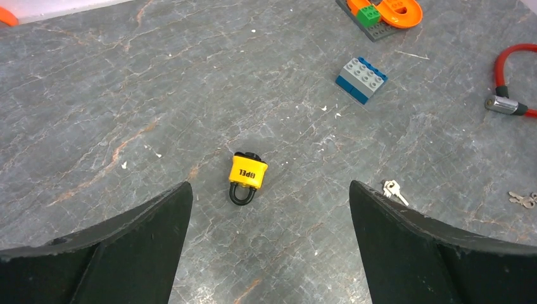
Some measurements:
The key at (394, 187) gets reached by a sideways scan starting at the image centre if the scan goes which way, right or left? right
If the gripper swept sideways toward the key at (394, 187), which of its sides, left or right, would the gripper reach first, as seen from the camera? left
